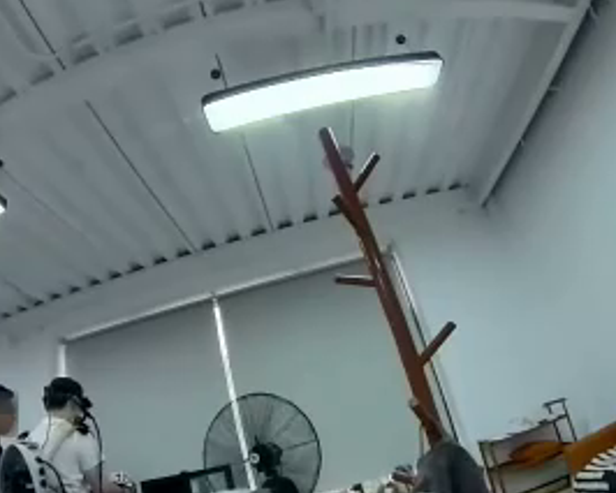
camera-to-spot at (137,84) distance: 1.76 meters
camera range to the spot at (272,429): 2.01 meters
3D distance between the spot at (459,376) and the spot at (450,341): 0.30 meters
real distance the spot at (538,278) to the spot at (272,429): 2.46 meters
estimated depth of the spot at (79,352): 3.16 meters
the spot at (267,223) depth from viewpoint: 3.12 meters
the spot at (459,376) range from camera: 2.47 meters
